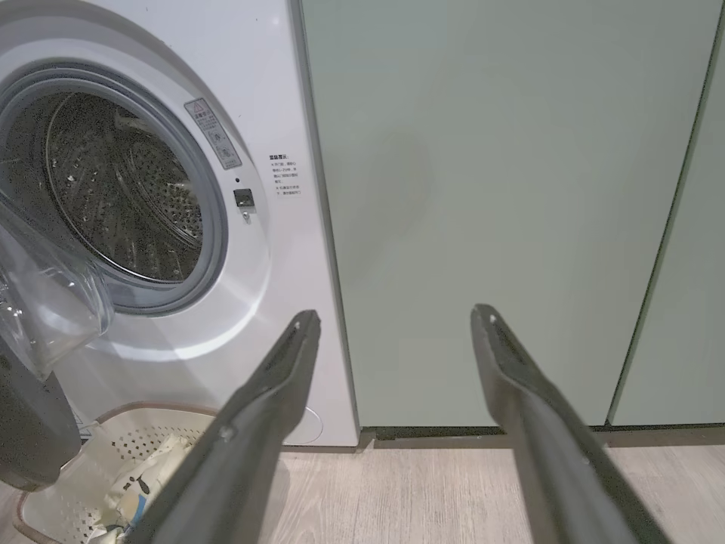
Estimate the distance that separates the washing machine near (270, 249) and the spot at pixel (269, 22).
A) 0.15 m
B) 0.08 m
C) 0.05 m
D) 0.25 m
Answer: D
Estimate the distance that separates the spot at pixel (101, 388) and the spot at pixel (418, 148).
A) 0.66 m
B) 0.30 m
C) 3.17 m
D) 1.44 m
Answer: A
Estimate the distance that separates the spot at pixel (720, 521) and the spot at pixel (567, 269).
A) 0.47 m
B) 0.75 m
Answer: A
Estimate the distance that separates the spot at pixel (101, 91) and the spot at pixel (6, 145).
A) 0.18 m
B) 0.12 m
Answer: A
